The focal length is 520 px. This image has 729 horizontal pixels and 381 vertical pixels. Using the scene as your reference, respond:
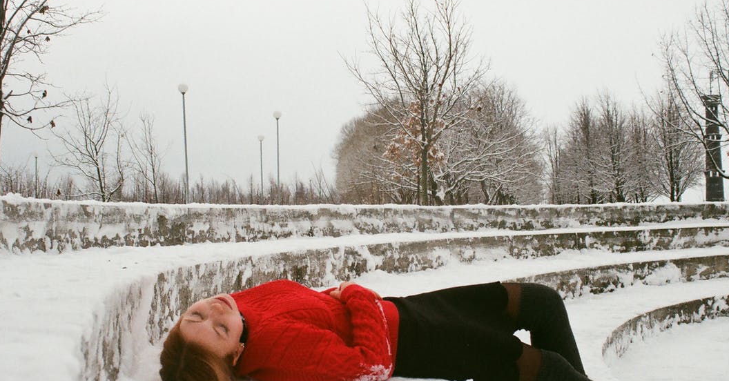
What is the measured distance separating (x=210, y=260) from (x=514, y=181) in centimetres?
2458

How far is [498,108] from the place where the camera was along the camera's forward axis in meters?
27.5

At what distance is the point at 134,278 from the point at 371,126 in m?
28.9

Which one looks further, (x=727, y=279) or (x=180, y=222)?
(x=727, y=279)

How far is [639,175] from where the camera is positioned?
1196 inches

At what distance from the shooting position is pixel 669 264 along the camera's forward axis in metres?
6.57

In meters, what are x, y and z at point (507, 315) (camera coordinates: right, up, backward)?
(0.67, -0.58, -2.44)

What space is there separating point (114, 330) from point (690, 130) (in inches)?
754

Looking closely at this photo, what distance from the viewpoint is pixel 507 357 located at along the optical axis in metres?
2.09

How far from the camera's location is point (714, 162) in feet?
47.1

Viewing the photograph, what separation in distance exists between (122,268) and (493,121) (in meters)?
25.1

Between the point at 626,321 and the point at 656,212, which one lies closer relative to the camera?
the point at 626,321

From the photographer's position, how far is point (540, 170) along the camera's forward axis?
3299 cm

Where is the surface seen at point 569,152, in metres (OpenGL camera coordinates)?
(13.54, 2.53, -34.56)

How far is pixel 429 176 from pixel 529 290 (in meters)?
15.8

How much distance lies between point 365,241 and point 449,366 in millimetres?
3353

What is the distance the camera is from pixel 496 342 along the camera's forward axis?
6.91 ft

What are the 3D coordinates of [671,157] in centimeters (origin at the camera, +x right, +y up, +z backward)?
(1447, 155, -2482)

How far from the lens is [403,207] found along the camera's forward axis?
6.71m

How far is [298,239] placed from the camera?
5.28m

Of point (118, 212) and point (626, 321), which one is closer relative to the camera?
point (118, 212)

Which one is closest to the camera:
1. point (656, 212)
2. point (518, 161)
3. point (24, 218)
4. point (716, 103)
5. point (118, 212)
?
point (24, 218)

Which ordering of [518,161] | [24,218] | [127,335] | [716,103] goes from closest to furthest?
1. [127,335]
2. [24,218]
3. [716,103]
4. [518,161]
